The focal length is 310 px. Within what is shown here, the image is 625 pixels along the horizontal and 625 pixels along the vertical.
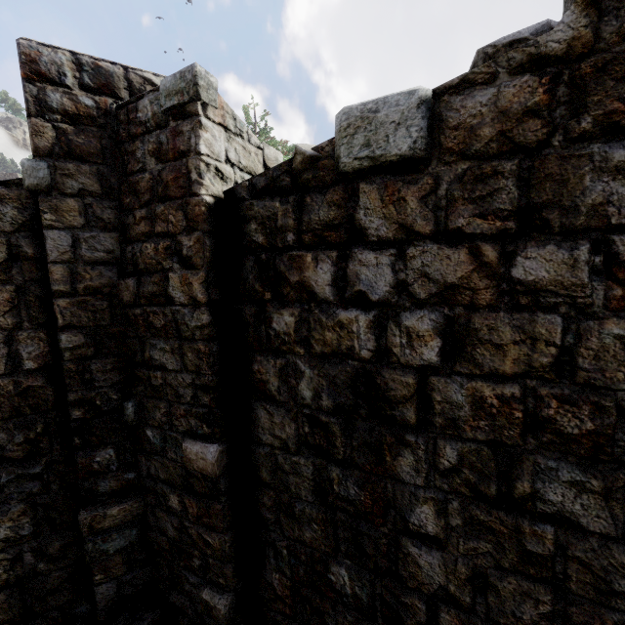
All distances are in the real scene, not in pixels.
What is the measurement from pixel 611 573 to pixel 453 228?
2406mm

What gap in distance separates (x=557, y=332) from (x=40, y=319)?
15.1 ft

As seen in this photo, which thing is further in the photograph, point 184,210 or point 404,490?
point 184,210

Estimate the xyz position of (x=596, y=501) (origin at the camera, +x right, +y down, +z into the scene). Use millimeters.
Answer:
(1772, 1180, 1952)

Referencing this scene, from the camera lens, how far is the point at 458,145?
2.07m

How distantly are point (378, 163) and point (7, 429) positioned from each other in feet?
14.6

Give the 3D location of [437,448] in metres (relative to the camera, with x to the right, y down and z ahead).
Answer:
(0.94, 1.02, 2.35)

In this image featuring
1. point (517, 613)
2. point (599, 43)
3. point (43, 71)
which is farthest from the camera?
point (43, 71)

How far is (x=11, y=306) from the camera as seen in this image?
3.18 metres

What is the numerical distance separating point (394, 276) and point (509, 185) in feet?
2.97

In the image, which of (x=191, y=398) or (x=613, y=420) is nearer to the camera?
(x=613, y=420)

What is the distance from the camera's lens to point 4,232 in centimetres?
309

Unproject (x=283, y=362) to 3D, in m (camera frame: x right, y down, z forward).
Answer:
(-0.27, 0.46, 2.88)

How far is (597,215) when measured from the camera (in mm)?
1793

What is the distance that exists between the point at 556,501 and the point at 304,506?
2.02 metres

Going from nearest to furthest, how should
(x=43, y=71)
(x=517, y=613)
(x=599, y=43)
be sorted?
(x=599, y=43)
(x=517, y=613)
(x=43, y=71)

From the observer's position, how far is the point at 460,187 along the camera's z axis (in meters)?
2.09

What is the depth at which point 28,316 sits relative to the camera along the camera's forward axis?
10.7 ft

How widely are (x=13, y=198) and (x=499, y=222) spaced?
434 cm

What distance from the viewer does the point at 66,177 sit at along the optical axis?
305 centimetres

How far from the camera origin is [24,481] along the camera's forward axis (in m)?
3.38

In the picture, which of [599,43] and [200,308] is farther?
[200,308]

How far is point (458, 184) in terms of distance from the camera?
2094 millimetres
